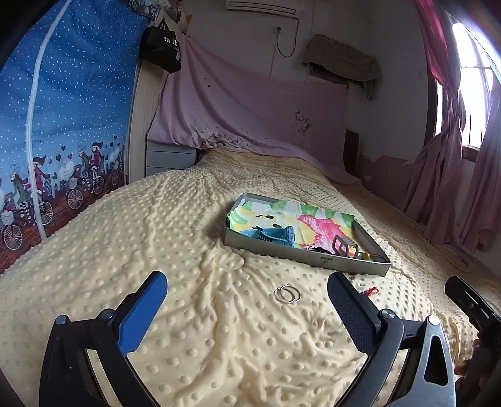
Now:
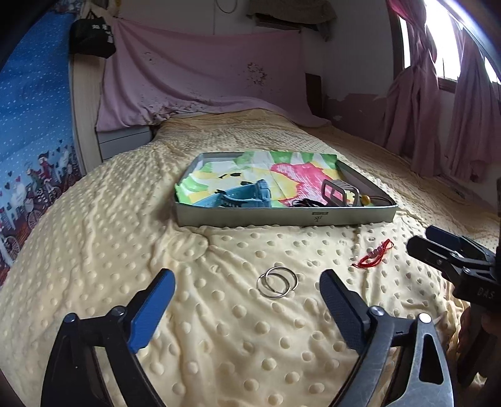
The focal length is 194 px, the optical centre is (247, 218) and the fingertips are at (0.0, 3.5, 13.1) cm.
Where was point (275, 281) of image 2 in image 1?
[286, 294]
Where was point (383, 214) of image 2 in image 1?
[377, 269]
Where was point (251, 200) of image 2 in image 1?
[279, 239]
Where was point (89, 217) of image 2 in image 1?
[150, 217]
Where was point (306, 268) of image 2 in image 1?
[308, 291]
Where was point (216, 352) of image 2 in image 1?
[240, 325]
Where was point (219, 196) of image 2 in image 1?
[257, 231]
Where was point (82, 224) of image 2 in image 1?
[144, 221]
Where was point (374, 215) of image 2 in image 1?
[369, 268]
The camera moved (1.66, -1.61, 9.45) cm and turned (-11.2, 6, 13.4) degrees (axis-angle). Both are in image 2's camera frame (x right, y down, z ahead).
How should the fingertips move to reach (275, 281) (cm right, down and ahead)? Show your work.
Match in image 1: (286, 294)
Lens distortion: too large to triangulate
Depth by eye: about 16.6 cm
Right of the camera: about 2.5 cm
Down from the camera: about 5.7 cm
From the fingertips = (right, down, depth) - fingertips = (2.5, 5.7, 16.6) - (0.0, 3.5, 13.1) = (2.5, 2.2, 3.5) cm
If I closed now, would that point be between the fingertips? no
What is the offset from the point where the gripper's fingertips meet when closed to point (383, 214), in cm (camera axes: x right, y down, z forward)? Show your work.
Match in image 1: (377, 269)
Lens distortion: too large to triangulate
Depth by eye: about 25.2 cm
Right of the camera: about 21.7 cm
Down from the camera: about -0.5 cm
From the fingertips = (right, down, depth) - fingertips = (21.7, -0.5, 25.2) - (0.0, 3.5, 13.1) = (21.7, -4.0, 12.1) cm
If I closed now, would that point be between the fingertips? no
